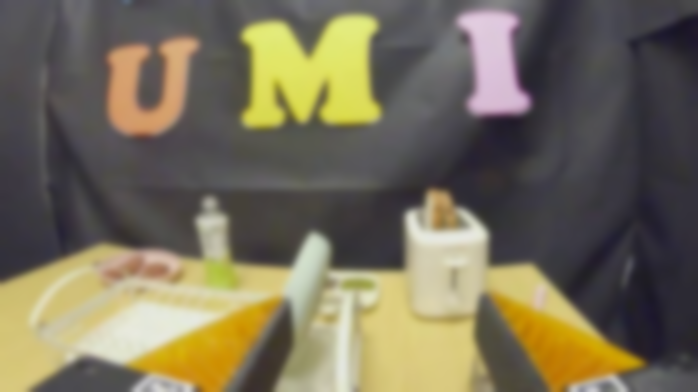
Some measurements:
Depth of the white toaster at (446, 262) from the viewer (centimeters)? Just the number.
54.3

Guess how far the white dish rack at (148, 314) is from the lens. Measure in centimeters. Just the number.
54.0

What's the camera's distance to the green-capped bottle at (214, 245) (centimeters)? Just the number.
68.1

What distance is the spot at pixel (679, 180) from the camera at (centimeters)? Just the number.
60.8

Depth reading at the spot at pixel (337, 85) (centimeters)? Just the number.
84.5

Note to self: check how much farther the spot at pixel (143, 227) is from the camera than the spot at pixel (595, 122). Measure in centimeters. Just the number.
15.2

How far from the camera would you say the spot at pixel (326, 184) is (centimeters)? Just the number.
89.1

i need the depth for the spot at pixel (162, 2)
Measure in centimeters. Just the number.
81.9

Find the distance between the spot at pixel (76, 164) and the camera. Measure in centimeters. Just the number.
91.2

